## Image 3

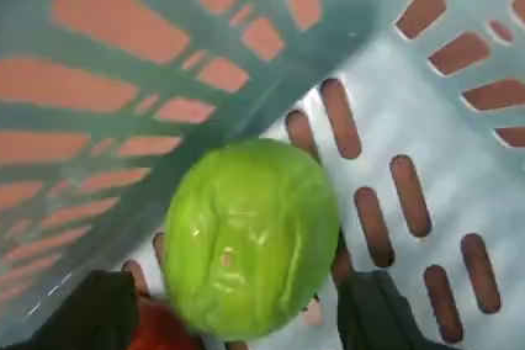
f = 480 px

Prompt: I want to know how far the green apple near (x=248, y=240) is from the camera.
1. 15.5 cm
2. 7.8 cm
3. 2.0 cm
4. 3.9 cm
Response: 1

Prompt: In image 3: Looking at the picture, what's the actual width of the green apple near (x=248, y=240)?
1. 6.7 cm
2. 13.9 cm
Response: 1

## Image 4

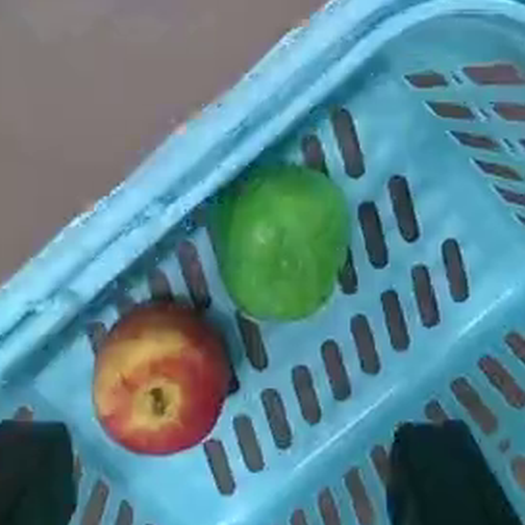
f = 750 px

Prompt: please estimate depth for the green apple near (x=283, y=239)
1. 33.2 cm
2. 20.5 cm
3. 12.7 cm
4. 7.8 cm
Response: 1

